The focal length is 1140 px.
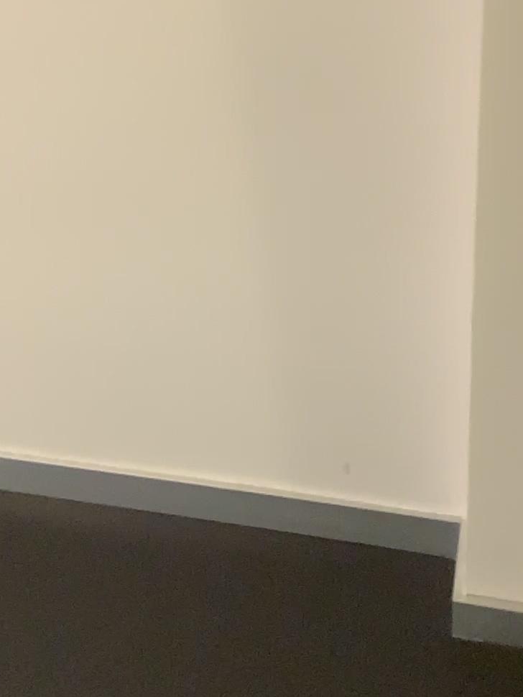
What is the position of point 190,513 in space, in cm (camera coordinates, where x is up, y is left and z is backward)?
(-25, 11, -172)

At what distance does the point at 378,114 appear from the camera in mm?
1190

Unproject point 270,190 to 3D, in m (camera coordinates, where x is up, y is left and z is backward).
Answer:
(0.18, -0.01, -1.30)

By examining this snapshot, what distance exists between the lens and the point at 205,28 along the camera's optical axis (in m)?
1.17

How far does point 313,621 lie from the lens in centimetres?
158

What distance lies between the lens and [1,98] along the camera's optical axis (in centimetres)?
131

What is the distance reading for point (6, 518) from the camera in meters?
1.76

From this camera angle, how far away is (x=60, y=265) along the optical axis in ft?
4.82

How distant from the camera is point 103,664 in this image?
1.56 metres

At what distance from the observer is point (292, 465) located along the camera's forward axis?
5.26 feet

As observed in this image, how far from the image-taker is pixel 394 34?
112cm

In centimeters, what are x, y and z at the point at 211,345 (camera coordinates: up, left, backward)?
(0, 7, -150)

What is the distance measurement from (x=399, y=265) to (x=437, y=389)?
0.66 ft

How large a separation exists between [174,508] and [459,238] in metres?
0.68
